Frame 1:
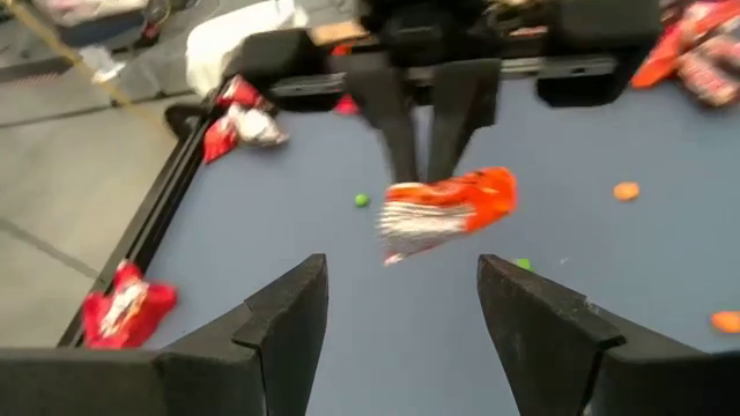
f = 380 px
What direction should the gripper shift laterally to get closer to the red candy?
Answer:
Left
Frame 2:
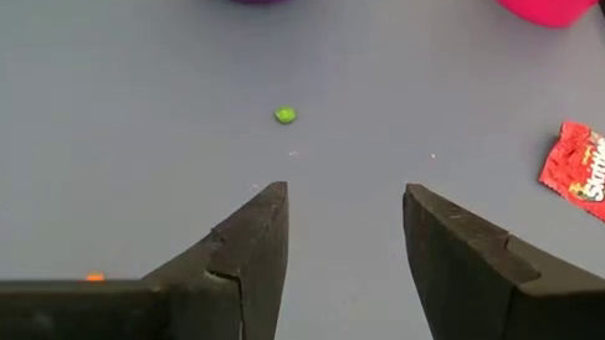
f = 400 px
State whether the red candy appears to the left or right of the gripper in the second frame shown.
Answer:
Right
